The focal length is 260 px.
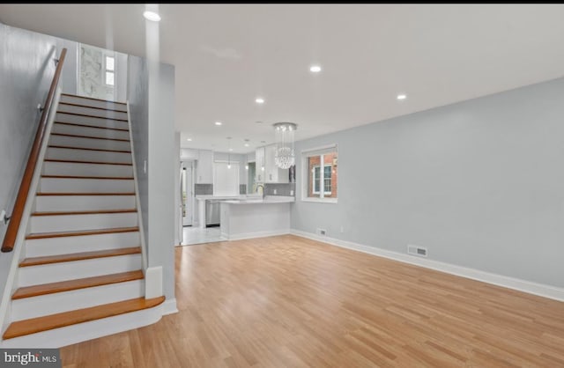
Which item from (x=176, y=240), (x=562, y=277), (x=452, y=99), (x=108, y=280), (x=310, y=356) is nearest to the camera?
(x=310, y=356)

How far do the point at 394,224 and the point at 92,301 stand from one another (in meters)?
4.31

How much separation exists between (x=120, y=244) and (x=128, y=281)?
0.55 metres

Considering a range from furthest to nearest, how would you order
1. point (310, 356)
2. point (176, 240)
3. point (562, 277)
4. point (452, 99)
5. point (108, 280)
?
point (176, 240)
point (452, 99)
point (562, 277)
point (108, 280)
point (310, 356)

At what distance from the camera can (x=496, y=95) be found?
3.42 meters

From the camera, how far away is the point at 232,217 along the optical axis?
20.1 ft

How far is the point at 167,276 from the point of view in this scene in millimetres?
2566

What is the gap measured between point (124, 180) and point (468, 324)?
4142mm

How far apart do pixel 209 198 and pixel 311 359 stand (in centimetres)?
659

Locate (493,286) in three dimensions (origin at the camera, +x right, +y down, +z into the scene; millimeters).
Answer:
(2703, 1310, 3322)

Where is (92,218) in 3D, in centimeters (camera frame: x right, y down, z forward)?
(-207, 38, 284)

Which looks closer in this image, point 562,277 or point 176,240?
point 562,277

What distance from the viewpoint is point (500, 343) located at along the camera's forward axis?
6.95 feet

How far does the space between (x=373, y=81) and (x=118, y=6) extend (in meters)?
2.53

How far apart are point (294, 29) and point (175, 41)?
1.04 meters

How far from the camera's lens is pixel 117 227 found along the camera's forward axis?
2.96m

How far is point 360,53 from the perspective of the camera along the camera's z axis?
2400 millimetres

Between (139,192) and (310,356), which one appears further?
(139,192)

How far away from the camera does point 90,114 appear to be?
14.7 ft

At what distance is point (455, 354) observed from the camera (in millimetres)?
1973

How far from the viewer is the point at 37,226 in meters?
2.60

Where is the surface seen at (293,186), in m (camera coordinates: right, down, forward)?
(0.32, 0.06, 7.04)

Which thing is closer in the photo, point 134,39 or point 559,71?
point 134,39
